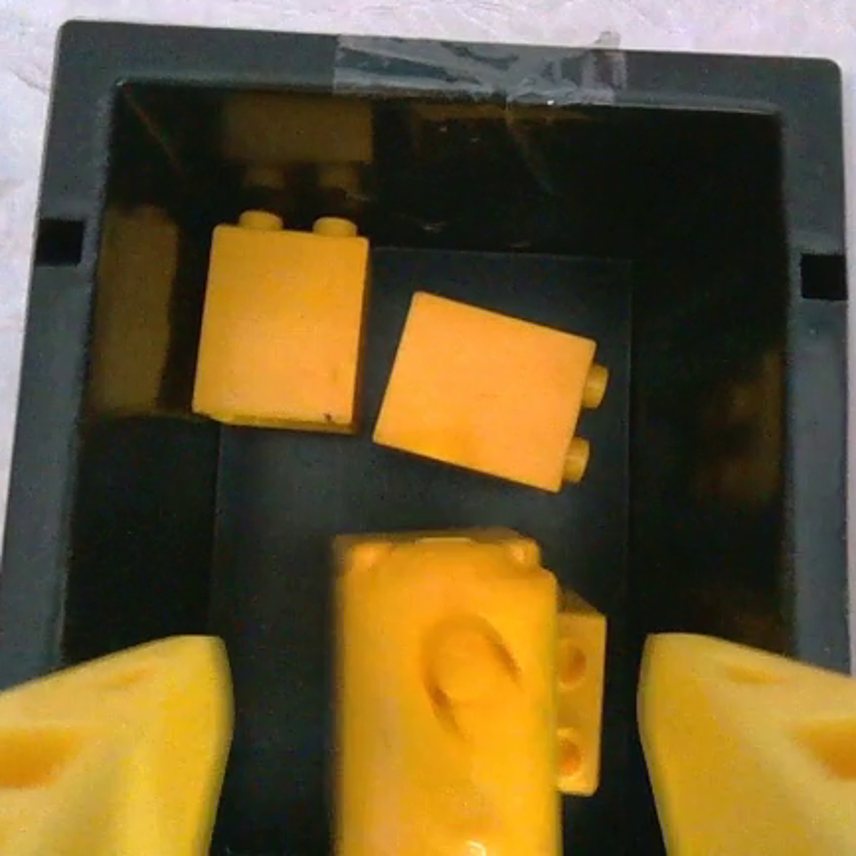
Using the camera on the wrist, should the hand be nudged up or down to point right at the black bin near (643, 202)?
It's up.

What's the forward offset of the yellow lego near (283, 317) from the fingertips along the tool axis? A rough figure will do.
About 8 centimetres.

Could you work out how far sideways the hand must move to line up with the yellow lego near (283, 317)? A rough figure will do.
Probably 3 centimetres to the left.

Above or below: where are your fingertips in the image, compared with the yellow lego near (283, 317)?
The fingertips appear below the yellow lego near (283, 317) in the image.

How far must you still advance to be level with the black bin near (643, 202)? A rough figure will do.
Something like 8 centimetres.

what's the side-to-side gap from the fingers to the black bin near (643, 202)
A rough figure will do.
4 centimetres to the right, roughly.

